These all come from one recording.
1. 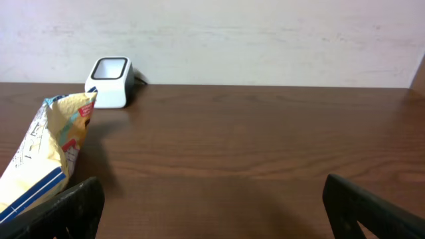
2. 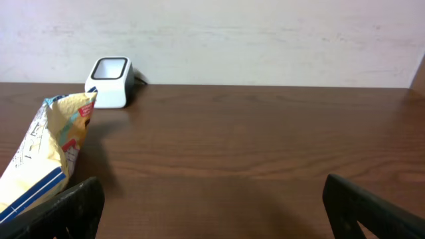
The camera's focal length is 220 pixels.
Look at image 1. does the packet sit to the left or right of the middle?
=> Left
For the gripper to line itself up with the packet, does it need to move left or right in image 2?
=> Left
